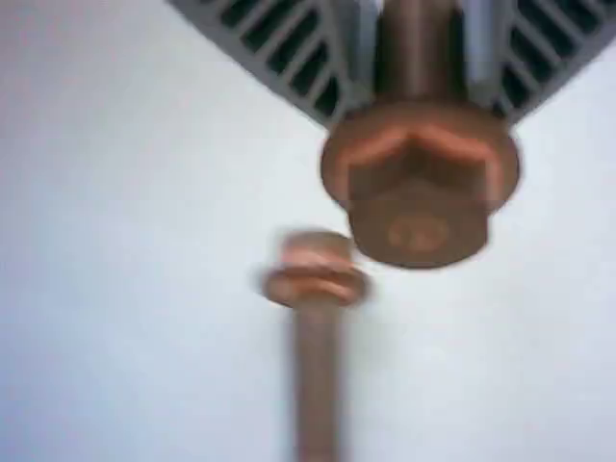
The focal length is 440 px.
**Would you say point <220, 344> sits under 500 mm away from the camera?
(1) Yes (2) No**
(1) Yes

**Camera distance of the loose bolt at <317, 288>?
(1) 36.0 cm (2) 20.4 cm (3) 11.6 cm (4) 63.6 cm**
(2) 20.4 cm

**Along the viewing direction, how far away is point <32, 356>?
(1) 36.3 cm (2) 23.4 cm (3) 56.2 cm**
(2) 23.4 cm

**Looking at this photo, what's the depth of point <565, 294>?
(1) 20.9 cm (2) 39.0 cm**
(1) 20.9 cm

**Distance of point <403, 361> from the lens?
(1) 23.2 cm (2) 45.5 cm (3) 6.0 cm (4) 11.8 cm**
(1) 23.2 cm

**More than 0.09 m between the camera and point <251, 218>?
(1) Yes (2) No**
(1) Yes

